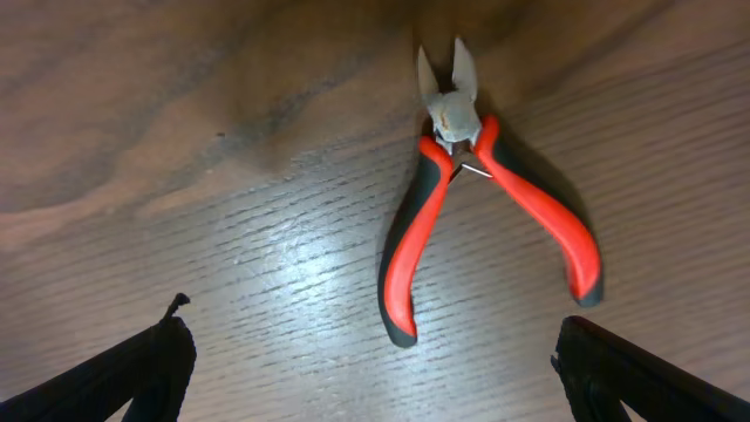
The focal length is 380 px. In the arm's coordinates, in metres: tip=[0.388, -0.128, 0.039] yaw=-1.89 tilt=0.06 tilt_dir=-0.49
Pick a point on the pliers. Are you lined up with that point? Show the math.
Pliers: at (459, 127)
Spot straight below the gripper: (370, 251)
Offset right in the image ~ 0.027 m
Offset up in the image ~ 0.049 m
Image right, in the arm's axes = (cos(yaw), sin(yaw)) = (cos(-1.89), sin(-1.89)) = (-0.314, -0.949)
Image up, in the arm's axes = (-sin(yaw), cos(yaw)) = (0.949, -0.314)
Move = offset right * image right + offset up * image up = 0.027 * (-0.314, -0.949) + 0.049 * (0.949, -0.314) = (0.038, -0.041) m
Goal = tip + move = (0.388, -0.128) + (0.038, -0.041) = (0.426, -0.169) m
Length of the move = sqrt(0.038**2 + (-0.041)**2) = 0.056 m
Lined up (within 0.02 m)? 0.056 >= 0.02, so no
